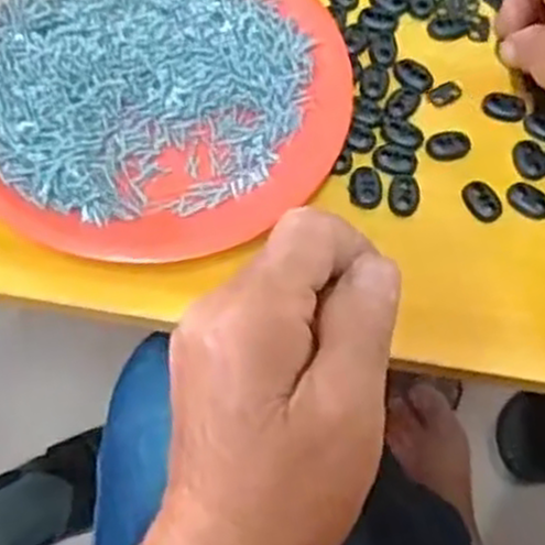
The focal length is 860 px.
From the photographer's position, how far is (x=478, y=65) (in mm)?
457

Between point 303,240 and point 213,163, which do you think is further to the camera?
point 213,163

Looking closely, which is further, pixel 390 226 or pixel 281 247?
pixel 390 226

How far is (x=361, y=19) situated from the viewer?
0.462 meters

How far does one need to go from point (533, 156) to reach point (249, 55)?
150mm

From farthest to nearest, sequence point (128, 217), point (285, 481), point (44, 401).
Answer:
1. point (44, 401)
2. point (128, 217)
3. point (285, 481)

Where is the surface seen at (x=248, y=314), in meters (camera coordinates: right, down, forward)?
(-0.007, 0.012, 0.249)

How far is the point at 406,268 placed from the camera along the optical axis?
41.1 centimetres

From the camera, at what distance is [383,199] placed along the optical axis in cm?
41.5

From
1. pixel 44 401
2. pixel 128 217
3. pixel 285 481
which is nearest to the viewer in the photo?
pixel 285 481

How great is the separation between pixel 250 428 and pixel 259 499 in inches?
0.78

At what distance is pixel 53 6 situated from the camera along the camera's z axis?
0.419 m

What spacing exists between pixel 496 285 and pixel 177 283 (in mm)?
151

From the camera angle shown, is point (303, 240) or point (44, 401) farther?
point (44, 401)

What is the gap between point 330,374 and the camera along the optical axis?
246mm

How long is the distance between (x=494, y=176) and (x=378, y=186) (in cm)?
6.0

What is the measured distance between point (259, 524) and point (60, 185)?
8.11 inches

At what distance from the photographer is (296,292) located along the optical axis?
0.255m

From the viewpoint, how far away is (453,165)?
427 millimetres

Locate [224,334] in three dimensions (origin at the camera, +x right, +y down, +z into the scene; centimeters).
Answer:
(-1.4, 1.8, 25.2)

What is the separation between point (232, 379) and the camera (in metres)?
0.249

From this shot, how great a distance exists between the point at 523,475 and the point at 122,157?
61.5cm

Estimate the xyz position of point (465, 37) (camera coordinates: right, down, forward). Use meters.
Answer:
(0.103, -0.126, 0.464)
